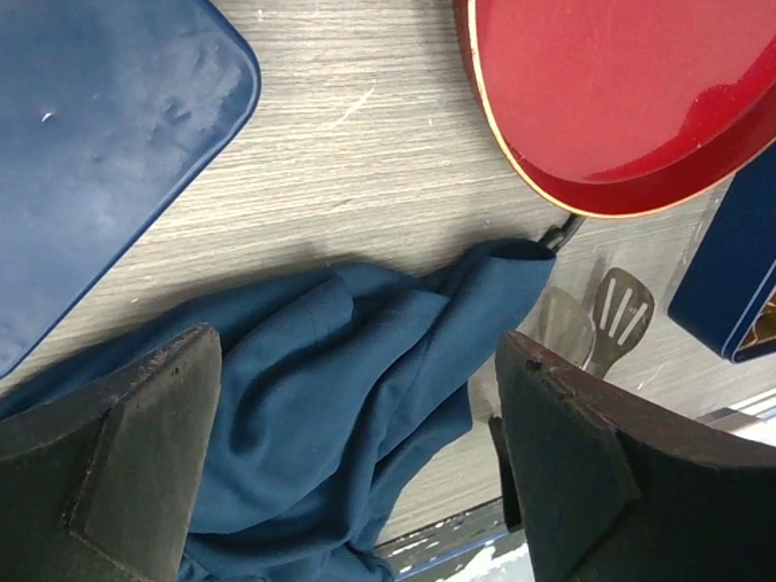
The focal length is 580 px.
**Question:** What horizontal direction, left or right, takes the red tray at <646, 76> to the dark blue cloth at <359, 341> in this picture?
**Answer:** left

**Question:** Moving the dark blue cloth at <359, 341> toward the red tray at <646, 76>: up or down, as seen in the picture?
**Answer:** up

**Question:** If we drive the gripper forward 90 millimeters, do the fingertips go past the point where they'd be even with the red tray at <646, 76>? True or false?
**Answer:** false

